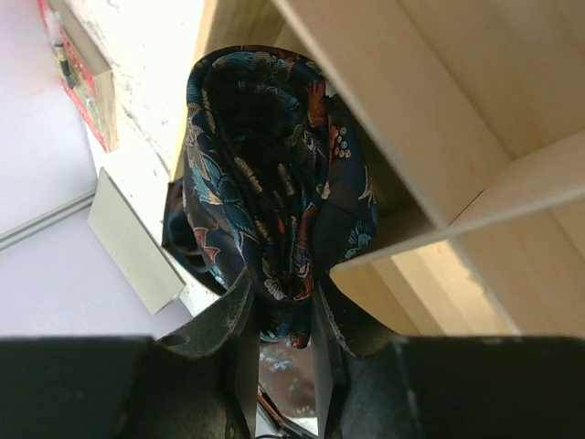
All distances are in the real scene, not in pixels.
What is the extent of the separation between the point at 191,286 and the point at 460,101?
0.69 m

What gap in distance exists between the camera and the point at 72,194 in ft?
3.05

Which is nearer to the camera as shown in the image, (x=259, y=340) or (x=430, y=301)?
(x=259, y=340)

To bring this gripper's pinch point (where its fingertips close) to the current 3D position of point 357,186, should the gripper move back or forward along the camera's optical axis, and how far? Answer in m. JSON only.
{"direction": "back", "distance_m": 0.021}

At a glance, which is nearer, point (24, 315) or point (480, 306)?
point (480, 306)

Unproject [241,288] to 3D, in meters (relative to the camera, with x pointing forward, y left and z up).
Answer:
(0.111, 0.015, -0.021)

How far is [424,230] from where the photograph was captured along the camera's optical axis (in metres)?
0.11

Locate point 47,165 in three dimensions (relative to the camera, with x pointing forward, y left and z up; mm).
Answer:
(734, 506, 113)

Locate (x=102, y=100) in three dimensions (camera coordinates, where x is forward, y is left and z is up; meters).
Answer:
(0.430, 0.228, 0.146)

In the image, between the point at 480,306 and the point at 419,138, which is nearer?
the point at 419,138

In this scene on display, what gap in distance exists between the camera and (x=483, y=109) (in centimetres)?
12.0

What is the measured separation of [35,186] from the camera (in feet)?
2.55

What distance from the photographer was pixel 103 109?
0.45m

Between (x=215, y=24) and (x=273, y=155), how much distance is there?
54mm

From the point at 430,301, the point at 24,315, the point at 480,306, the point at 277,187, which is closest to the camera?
the point at 277,187

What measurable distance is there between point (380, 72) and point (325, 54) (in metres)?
0.02

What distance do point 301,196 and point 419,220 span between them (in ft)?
0.15

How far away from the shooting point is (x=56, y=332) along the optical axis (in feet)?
2.90

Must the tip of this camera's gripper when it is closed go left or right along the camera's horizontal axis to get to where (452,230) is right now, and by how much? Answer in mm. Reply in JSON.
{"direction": "right", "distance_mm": 47}

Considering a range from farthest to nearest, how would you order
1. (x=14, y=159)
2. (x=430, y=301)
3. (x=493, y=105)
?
(x=14, y=159) > (x=430, y=301) > (x=493, y=105)

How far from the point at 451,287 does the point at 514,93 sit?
10.0cm

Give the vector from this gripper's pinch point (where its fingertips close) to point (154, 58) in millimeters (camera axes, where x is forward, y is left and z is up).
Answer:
(151, 113, 158)

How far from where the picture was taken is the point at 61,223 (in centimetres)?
95.6

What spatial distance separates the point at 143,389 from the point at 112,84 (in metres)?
0.46

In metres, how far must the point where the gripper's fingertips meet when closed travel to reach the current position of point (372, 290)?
0.09

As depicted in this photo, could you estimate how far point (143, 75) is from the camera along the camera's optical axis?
33.9 centimetres

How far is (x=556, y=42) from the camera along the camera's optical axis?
9.8 cm
